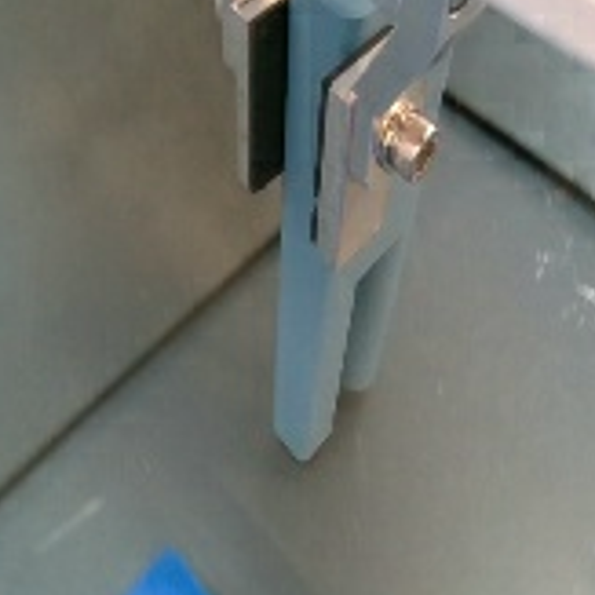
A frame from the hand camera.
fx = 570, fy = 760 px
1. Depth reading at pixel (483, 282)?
30.0 centimeters
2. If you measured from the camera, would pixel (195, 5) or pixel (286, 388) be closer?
pixel (286, 388)
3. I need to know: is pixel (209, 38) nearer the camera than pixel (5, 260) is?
no
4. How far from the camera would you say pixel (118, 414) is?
25.4 centimeters
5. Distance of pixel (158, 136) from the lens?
26.3 centimeters
